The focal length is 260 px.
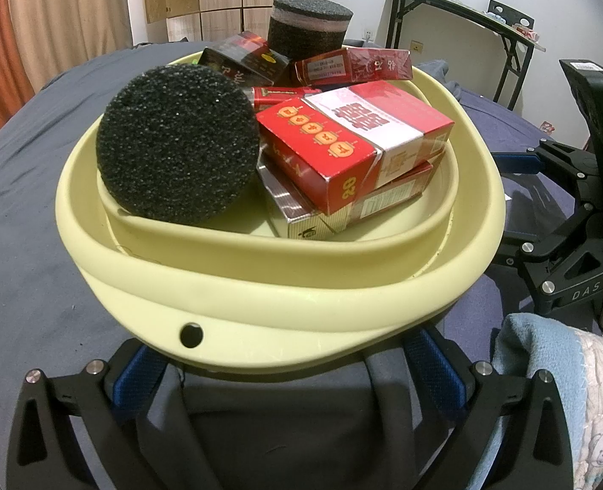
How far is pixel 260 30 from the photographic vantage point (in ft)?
3.936

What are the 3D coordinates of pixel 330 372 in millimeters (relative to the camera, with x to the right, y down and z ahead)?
(12, 49, 91)

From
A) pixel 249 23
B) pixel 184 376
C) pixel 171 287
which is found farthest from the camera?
pixel 249 23

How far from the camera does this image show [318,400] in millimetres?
87

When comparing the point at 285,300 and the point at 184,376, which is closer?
the point at 285,300

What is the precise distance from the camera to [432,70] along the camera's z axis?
0.274m

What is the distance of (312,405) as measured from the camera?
0.282 ft

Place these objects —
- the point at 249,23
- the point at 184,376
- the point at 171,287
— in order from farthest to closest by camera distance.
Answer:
the point at 249,23
the point at 184,376
the point at 171,287

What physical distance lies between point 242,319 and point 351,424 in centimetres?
6.5

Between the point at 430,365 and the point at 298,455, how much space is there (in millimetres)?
60

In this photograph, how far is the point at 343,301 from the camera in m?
0.062

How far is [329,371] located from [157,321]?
64 mm

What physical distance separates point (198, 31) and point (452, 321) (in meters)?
2.041

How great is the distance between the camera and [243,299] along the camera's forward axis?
61mm

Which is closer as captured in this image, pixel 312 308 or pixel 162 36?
pixel 312 308

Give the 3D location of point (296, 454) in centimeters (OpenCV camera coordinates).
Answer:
(0.0, 7.9, 7.4)

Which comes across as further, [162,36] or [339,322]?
[162,36]

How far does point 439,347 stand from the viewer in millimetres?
78

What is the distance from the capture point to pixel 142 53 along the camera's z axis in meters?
0.285

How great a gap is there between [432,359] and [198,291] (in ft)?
0.268

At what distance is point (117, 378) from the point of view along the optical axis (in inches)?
2.29

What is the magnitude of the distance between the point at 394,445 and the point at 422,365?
3.3 cm

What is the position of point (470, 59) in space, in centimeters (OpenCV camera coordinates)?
(123.1, -129.4, 118.2)
